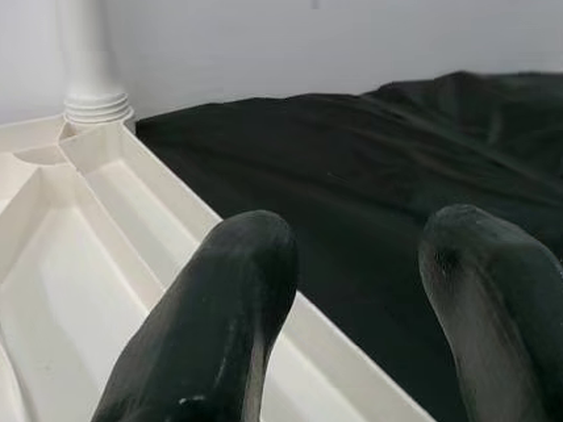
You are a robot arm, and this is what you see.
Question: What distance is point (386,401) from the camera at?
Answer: 20.9 centimetres, roughly.

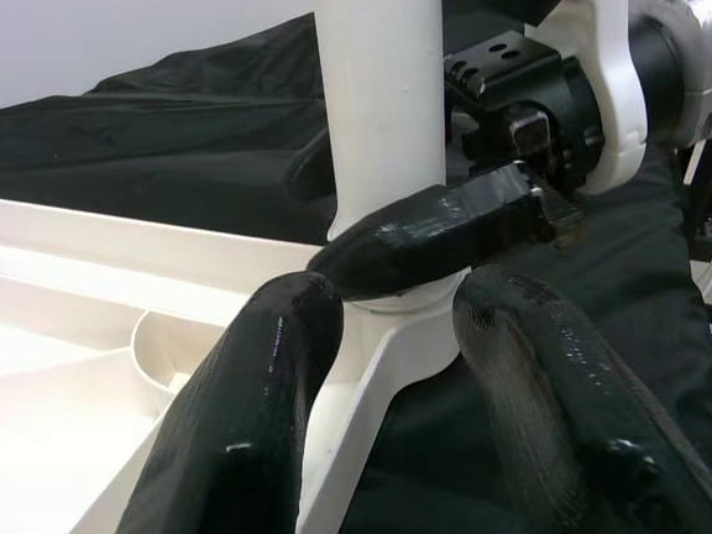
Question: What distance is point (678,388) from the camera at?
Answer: 19.2 centimetres, roughly.

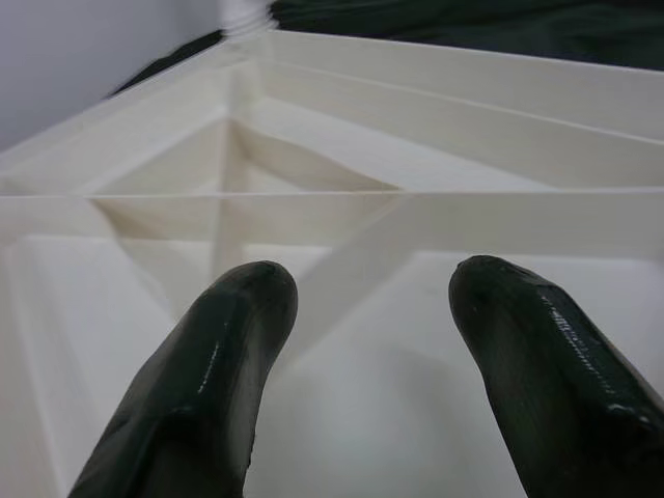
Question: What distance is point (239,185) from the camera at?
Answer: 25.2 centimetres, roughly.

